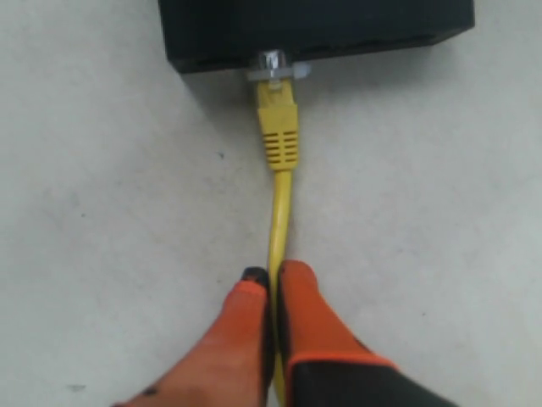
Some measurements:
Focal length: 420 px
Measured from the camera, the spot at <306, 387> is 6.3 centimetres away.
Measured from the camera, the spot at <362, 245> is 14.0 centimetres away.
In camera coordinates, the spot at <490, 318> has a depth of 14.6 centimetres.
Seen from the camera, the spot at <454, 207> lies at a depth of 14.1 centimetres.
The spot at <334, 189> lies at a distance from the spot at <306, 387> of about 8.1 centimetres.
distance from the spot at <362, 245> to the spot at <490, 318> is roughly 5.3 centimetres
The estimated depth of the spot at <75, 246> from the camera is 13.2 centimetres.
